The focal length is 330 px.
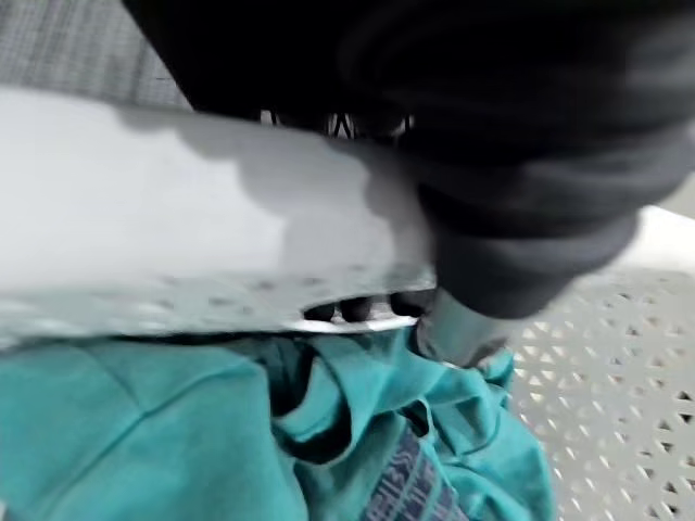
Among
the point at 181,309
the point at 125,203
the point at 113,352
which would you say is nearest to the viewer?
the point at 125,203

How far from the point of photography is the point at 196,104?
0.08 metres

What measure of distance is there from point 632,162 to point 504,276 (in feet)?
0.08

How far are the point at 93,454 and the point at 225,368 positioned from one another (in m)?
0.04

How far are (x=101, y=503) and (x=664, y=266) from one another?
19.4 cm

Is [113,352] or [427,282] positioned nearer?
[427,282]

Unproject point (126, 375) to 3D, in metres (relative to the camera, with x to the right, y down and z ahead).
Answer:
(-0.073, 0.033, 0.105)

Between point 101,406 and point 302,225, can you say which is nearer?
point 302,225

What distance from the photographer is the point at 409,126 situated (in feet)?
0.21

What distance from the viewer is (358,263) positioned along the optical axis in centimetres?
6.7

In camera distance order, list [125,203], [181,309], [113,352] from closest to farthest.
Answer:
[125,203] < [181,309] < [113,352]

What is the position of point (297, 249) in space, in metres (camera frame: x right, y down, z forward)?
(-0.011, -0.004, 0.062)

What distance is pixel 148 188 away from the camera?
5.3cm

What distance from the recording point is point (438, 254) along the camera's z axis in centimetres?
6.8

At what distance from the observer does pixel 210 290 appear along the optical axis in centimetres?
7.2

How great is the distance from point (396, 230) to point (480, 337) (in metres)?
0.04

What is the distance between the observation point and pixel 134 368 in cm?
10.6

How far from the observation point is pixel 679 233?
0.377 feet

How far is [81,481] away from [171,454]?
23 millimetres

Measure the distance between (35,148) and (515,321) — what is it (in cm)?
9.1

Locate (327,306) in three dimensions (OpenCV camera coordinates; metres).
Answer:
(-0.009, 0.011, 0.107)

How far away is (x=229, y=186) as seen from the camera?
0.184ft

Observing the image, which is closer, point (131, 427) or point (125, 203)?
point (125, 203)
